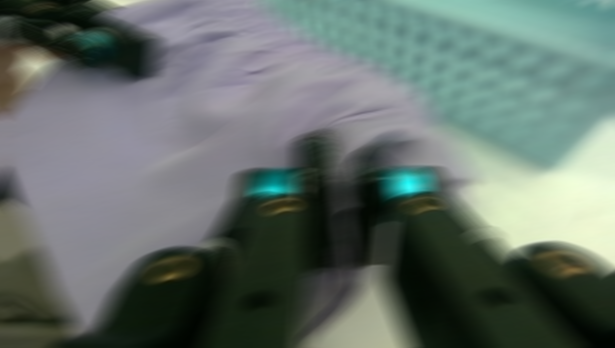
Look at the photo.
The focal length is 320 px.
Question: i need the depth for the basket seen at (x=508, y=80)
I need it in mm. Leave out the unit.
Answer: 177

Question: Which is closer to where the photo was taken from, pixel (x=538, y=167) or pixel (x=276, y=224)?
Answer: pixel (x=276, y=224)

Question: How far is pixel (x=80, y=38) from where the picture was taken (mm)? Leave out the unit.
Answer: 144

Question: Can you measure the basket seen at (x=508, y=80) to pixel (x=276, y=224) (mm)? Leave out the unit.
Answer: 175

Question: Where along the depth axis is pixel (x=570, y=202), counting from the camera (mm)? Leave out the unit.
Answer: 186

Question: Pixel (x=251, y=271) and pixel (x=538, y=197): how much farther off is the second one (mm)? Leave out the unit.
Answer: 136

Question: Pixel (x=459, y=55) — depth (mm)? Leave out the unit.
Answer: 188

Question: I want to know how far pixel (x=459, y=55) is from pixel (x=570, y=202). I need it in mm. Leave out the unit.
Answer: 110

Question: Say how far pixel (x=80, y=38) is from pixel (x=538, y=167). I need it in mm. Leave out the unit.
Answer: 268

